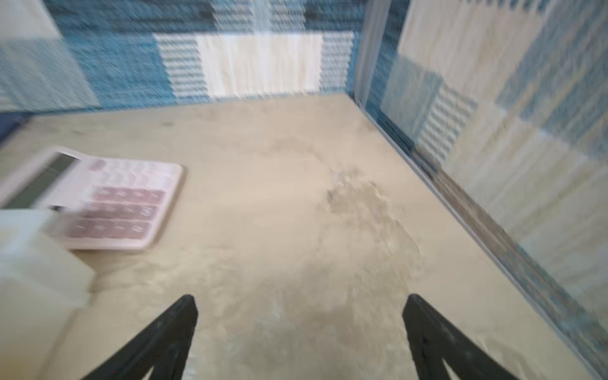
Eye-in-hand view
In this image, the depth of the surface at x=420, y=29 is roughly 35.3 cm.
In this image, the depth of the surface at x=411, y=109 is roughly 39.7 cm.
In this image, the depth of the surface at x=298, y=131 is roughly 38.3 cm.
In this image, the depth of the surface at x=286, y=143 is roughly 35.5 cm.
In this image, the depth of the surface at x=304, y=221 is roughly 25.3 cm.
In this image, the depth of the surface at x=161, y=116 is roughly 39.5 cm.
